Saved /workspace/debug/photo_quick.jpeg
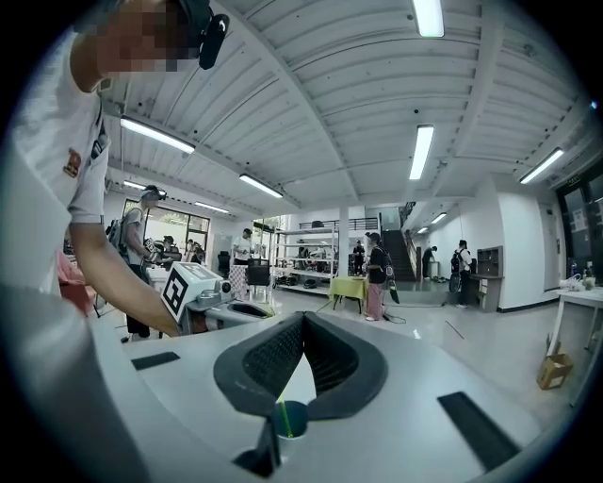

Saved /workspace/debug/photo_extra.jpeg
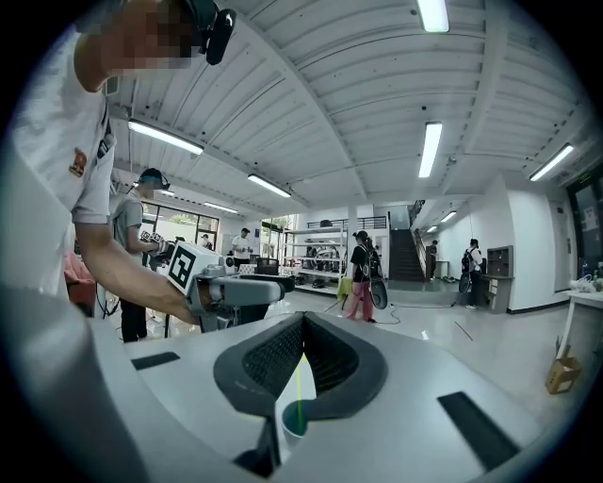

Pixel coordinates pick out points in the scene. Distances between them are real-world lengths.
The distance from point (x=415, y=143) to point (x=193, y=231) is 695 centimetres.
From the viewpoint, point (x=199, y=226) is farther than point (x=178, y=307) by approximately 463 centimetres.
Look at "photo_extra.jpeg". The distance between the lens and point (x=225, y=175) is 301 centimetres.
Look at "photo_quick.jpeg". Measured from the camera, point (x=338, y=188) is 353 centimetres away.
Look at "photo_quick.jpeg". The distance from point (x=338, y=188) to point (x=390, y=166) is 140 centimetres.
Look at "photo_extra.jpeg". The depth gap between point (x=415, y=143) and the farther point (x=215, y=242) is 352 centimetres.
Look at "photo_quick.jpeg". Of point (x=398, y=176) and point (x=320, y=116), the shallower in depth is point (x=320, y=116).
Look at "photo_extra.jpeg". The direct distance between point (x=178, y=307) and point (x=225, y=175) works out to 369 centimetres.
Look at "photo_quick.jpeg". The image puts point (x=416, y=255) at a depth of 446 centimetres.
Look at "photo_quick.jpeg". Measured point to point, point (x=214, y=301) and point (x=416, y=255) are 612 centimetres apart.
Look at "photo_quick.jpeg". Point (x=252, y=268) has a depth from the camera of 288 centimetres.
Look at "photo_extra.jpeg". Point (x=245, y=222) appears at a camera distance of 543 centimetres.
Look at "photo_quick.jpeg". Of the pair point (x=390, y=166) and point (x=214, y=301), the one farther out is point (x=390, y=166).
